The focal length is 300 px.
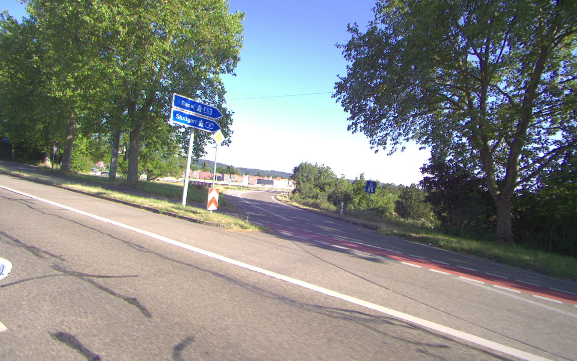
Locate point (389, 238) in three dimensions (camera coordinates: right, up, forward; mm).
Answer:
(4841, -2306, 14381)

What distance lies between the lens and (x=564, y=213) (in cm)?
1451

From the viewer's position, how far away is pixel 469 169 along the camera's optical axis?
17387 mm

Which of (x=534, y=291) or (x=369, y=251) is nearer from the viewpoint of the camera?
(x=534, y=291)

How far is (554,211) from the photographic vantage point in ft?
49.1

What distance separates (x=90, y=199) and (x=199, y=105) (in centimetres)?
605

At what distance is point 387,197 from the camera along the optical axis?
3647 cm

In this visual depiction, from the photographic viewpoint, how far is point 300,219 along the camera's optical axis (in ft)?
55.2

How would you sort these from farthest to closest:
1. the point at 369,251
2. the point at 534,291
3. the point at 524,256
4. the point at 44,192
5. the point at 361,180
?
the point at 361,180 > the point at 44,192 > the point at 524,256 > the point at 369,251 > the point at 534,291

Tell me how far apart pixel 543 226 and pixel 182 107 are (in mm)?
19276

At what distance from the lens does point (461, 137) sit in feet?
48.0

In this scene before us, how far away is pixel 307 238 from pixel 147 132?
20.8 meters

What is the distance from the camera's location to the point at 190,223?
9797 millimetres

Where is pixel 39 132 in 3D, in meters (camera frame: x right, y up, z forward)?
(-34.49, 7.42, 40.79)

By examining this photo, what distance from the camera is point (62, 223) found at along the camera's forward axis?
7160mm

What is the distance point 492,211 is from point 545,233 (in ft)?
8.61

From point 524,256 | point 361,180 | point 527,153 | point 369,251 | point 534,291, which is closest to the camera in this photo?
point 534,291

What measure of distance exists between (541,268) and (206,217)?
38.7ft

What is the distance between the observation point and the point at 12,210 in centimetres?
793

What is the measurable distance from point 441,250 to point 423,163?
7.54 metres

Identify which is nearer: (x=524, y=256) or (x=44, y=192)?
(x=524, y=256)

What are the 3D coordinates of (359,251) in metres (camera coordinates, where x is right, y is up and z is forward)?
(2.15, -1.84, 9.11)

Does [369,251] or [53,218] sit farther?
[369,251]
